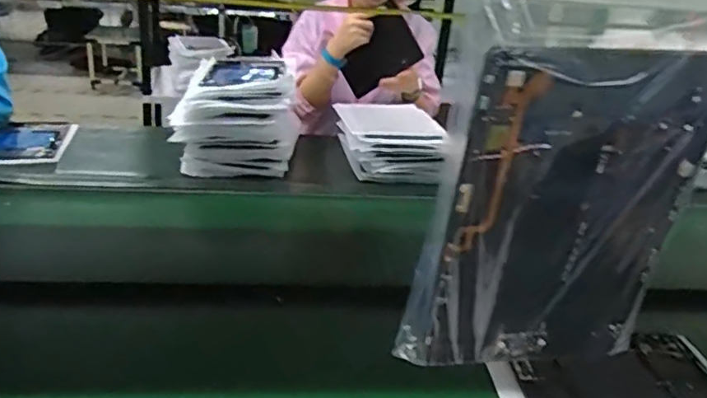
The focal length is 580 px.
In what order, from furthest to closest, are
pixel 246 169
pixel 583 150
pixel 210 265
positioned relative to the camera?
pixel 246 169, pixel 210 265, pixel 583 150

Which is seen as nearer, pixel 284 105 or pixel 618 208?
pixel 618 208

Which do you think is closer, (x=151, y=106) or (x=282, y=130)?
(x=282, y=130)

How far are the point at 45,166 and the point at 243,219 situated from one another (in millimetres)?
393

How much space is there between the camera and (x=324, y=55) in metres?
1.399

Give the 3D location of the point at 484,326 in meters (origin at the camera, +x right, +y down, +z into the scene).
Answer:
(0.093, 0.092, 0.418)

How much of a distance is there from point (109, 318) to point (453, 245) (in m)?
0.520

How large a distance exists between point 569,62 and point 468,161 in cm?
7.6

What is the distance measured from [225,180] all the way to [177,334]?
18.08 inches

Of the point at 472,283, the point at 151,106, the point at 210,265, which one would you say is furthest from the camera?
the point at 151,106

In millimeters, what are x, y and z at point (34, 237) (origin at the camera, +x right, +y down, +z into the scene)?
(-506, 61, 889)

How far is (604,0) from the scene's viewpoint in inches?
13.43

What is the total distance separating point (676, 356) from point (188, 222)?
0.729 meters

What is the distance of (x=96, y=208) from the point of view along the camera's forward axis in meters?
0.934

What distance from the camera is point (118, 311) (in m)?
0.726

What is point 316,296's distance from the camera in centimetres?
77.0

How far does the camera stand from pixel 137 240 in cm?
94.1

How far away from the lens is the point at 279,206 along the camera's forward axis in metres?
1.004

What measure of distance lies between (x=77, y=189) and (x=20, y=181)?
0.339ft

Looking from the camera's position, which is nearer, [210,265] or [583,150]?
[583,150]

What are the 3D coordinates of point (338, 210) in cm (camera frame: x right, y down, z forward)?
(-2.8, 2.1, 106.1)

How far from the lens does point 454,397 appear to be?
2.068ft

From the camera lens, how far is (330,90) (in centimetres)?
145.6
